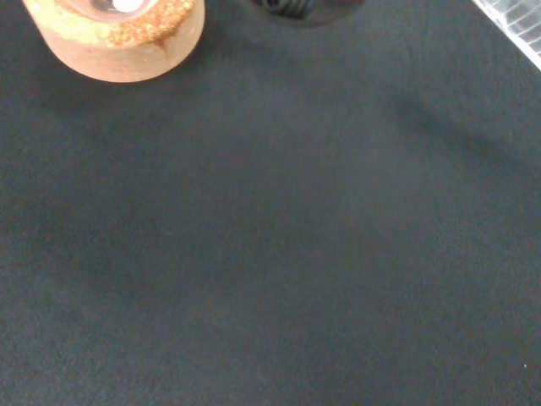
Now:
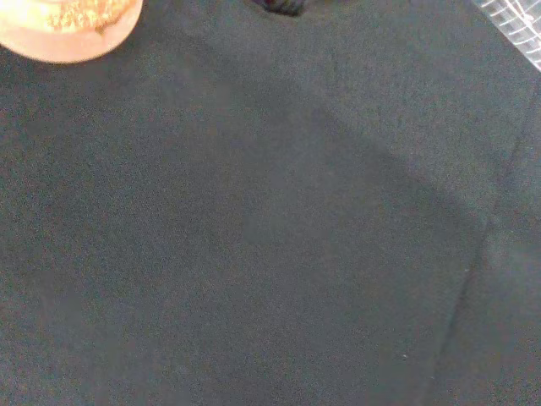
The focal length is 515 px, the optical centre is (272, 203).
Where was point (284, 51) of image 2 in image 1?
[351, 44]
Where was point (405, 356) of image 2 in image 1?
[531, 367]
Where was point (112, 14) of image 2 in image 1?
[169, 25]
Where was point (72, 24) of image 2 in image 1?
[132, 38]
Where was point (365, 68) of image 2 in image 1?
[445, 50]
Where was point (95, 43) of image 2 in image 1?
[157, 58]
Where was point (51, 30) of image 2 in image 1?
[113, 46]
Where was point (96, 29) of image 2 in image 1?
[156, 41]
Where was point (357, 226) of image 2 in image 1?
[454, 218]
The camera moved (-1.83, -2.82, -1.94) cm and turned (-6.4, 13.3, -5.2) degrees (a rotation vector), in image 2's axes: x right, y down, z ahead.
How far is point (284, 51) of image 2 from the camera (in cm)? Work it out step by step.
Match in image 1: (351, 44)
Lens distortion: small
Without the rotation = (351, 44) rotated by (6.4, -13.3, 5.2) degrees = (249, -17)
Parallax in y = -17 - 51 = -68 px
Pixels from centre = -17 - 203 = -220 px
Depth = (focal length × move down - pixels from centre × move ahead) / parallax = (515 × (-2.82) - (-220) × (-1.94)) / (-68) = (-1452.3 - 426.8) / (-68) = -1879.1 / (-68) = 27.6 cm
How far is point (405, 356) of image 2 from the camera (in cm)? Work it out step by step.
Match in image 1: (531, 367)
Lens distortion: small
Without the rotation = (531, 367) rotated by (6.4, -13.3, 5.2) degrees = (378, 310)
Parallax in y = 310 - 356 = -46 px
Pixels from centre = 310 - 203 = 107 px
Depth = (focal length × move down - pixels from centre × move ahead) / parallax = (515 × (-2.82) - 107 × (-1.94)) / (-46) = (-1452.3 - (-207.58)) / (-46) = -1244.72 / (-46) = 27.1 cm
